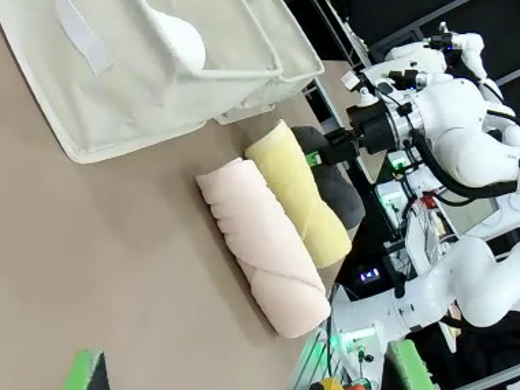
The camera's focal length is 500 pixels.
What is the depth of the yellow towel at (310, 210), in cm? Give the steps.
Actual size ≈ 21.2 cm
Opposite edges: (264, 137), (341, 258)
Size in pixels = √((341 - 264)² + (258 - 137)²) = 143 px
Depth = focal length · actual size / size in pixels = 500 · 21.2 / 143 = 74.1 cm
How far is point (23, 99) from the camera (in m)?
0.39
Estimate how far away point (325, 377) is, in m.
0.97
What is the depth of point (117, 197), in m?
0.44
